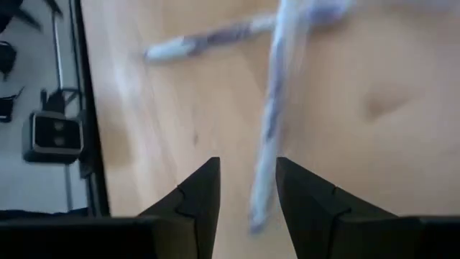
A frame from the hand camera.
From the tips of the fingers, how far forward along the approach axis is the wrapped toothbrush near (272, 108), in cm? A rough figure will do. 5 cm along the approach axis.
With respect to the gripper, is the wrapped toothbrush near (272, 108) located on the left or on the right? That's right.
